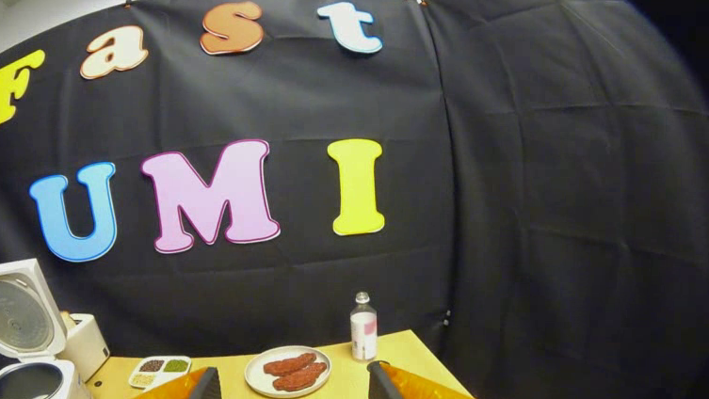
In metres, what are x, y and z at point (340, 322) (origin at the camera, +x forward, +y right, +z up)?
(0.841, -0.031, -0.418)

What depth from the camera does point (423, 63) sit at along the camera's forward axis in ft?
3.179

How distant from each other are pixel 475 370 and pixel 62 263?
1.428 meters

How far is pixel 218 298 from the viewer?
0.732 m

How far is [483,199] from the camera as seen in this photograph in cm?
90.5

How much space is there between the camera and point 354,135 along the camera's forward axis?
34.04 inches

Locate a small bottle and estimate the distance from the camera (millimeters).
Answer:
(363, 327), 601 millimeters

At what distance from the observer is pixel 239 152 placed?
29.78 inches

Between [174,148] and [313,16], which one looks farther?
[313,16]

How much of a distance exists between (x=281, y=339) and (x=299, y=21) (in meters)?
1.149

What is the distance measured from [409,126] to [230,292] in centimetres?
78.1

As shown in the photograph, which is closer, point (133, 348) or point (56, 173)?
point (56, 173)

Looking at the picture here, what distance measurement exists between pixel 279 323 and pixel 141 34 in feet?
3.744

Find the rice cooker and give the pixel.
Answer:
(27, 380)

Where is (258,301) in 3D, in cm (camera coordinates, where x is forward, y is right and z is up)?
(76.7, -26.3, -32.4)

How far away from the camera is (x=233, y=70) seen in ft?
2.462

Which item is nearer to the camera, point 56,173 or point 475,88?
point 56,173

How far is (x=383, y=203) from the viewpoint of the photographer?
35.07 inches

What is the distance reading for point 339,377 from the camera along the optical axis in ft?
1.809
